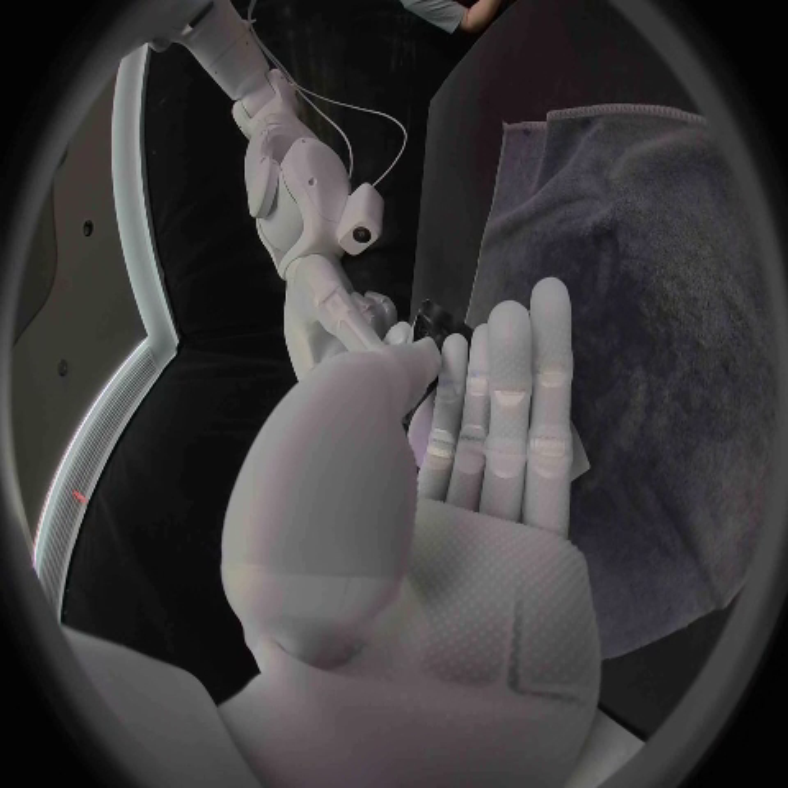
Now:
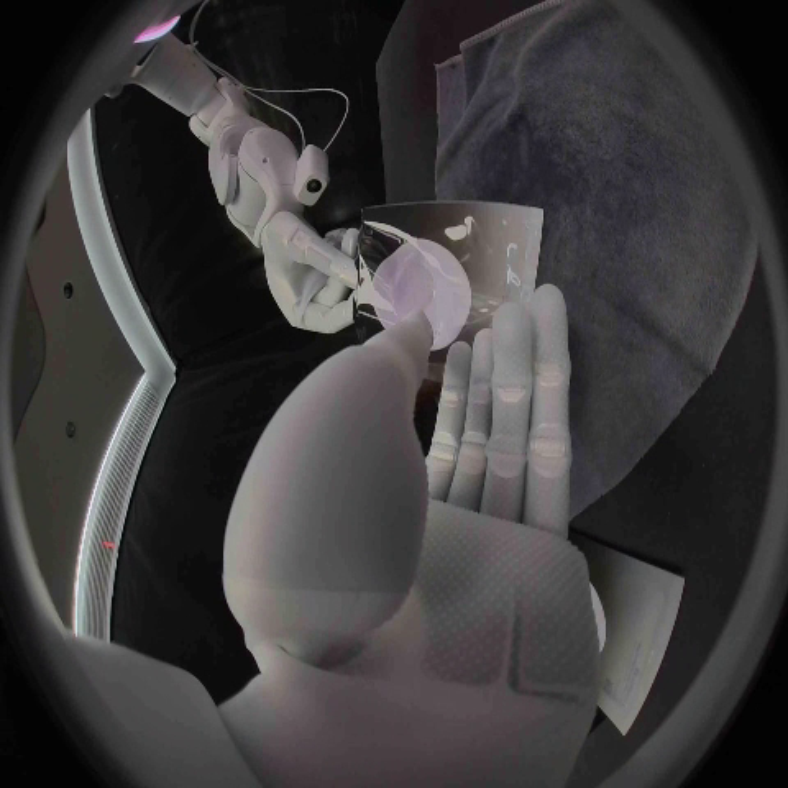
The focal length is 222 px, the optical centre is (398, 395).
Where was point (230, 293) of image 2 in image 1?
[244, 286]
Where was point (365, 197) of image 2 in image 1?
[394, 232]
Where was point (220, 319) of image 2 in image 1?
[230, 308]
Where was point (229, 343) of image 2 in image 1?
[233, 335]
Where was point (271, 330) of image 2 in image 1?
[277, 336]
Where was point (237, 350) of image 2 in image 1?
[240, 345]
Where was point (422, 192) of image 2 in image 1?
[460, 256]
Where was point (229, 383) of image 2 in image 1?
[226, 376]
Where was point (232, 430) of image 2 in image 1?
[220, 427]
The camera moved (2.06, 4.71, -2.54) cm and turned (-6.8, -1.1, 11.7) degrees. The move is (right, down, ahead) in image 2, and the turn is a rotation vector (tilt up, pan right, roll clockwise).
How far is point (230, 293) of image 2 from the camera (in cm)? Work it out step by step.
Match in image 1: (244, 286)
Lens distortion: too large to triangulate
Estimated depth ≈ 114.1 cm
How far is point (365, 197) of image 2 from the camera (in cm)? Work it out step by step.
Match in image 1: (394, 232)
Lens distortion: too large to triangulate
Estimated depth ≈ 100.6 cm
